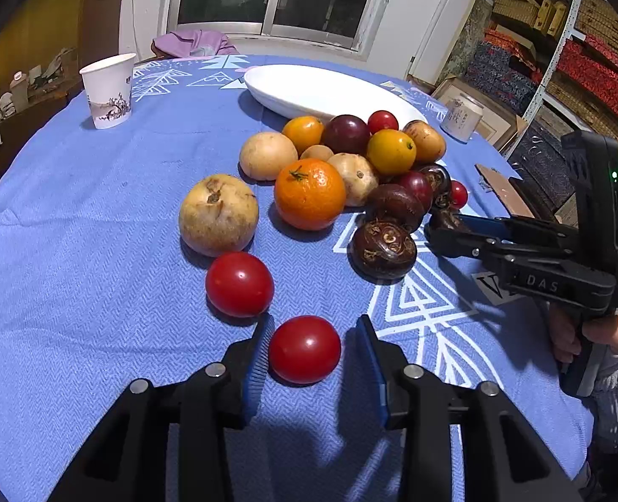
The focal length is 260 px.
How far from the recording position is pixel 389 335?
0.133 metres

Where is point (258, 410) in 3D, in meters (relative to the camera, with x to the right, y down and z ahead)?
(-0.022, 0.069, 0.096)

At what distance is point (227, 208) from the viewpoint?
0.411 feet

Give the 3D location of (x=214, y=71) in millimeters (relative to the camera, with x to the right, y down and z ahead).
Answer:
(-180, -340, 382)

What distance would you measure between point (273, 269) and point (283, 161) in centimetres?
8.7

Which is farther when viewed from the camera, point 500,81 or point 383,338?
point 500,81

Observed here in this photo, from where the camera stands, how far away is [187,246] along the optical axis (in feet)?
0.471

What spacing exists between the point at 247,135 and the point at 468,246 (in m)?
0.220

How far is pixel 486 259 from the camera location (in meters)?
0.134

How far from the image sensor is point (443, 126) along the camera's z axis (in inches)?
16.58

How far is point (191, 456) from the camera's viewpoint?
0.130ft

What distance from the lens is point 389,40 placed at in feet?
3.598

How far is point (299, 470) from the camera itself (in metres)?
0.081

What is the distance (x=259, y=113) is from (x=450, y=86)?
5.122 feet

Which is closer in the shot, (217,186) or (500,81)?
(217,186)

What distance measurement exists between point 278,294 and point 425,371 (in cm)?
8.7

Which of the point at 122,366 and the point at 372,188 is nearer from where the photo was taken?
the point at 122,366

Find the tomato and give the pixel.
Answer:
[304,349]
